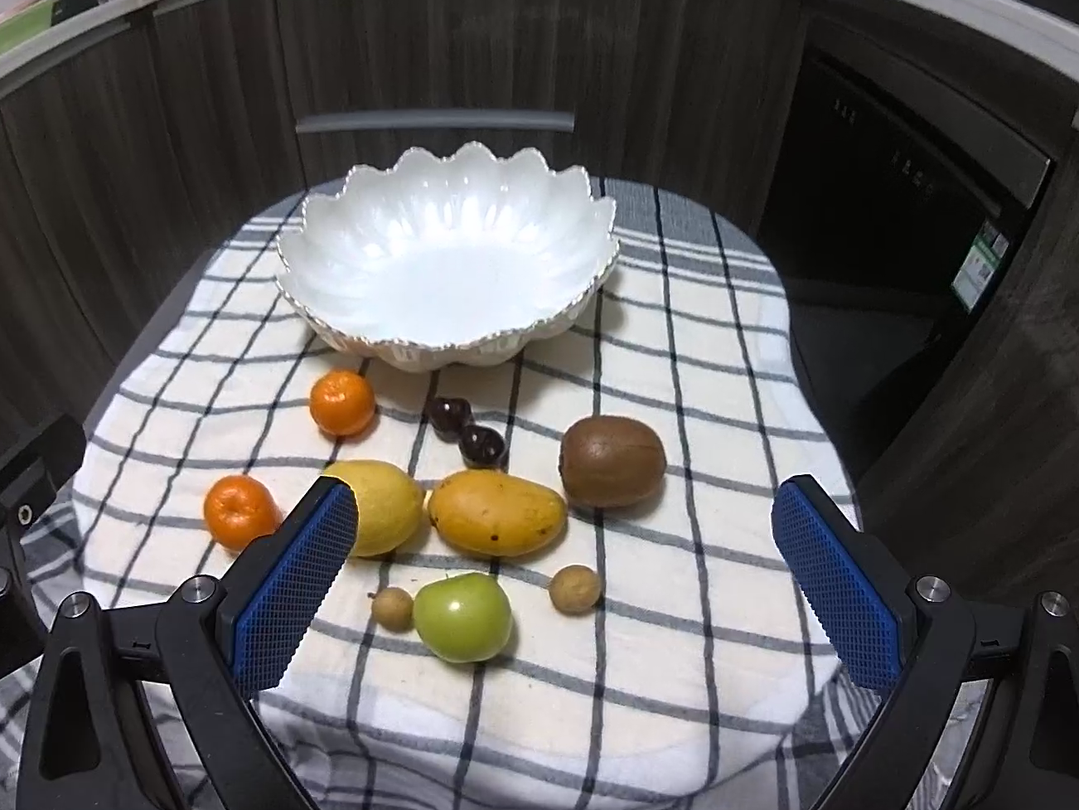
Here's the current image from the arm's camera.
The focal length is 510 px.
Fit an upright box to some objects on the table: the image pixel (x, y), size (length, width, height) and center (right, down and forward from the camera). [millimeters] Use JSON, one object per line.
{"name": "green apple", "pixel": [466, 618], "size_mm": [46, 41, 44], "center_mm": [-38, 113, 242]}
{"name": "small brown longan", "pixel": [575, 589], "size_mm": [24, 24, 22], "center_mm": [18, 103, 266]}
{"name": "yellow mango", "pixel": [481, 512], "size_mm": [72, 43, 36], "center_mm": [-24, 67, 284]}
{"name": "brown kiwi", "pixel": [606, 462], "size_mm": [57, 40, 46], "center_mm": [41, 41, 300]}

